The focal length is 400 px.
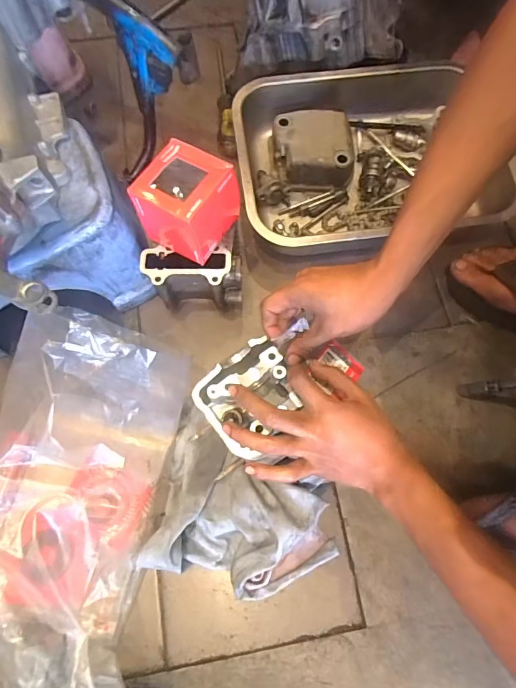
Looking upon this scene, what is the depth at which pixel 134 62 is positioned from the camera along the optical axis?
0.499 m

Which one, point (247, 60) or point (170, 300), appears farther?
point (247, 60)

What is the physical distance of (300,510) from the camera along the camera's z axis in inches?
15.41

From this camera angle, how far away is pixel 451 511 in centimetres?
31.6

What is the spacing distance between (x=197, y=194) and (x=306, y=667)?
0.478 m

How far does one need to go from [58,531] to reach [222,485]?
15.4cm

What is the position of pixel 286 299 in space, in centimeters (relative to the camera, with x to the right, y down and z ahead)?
(2.8, -4.2, 37.8)

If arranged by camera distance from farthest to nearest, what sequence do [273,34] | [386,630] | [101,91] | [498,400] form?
[101,91] → [273,34] → [498,400] → [386,630]

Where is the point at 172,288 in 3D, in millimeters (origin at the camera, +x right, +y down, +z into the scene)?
(-99, -65, 472)

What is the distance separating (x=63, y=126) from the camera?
1.447 ft

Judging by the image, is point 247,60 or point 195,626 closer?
point 195,626

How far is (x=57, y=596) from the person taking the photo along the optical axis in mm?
347

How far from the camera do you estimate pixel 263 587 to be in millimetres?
403

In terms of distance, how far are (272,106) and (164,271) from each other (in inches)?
12.68

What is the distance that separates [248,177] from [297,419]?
319 millimetres

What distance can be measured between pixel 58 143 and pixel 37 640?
1.559 ft

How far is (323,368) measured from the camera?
1.284ft

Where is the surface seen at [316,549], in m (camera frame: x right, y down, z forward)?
(0.063, 0.222, 0.423)

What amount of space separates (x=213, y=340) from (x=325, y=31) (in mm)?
431

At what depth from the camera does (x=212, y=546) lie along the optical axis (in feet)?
1.344

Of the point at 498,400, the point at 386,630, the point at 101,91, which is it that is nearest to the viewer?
the point at 386,630

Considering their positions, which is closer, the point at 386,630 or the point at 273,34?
the point at 386,630

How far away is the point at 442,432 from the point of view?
1.520ft
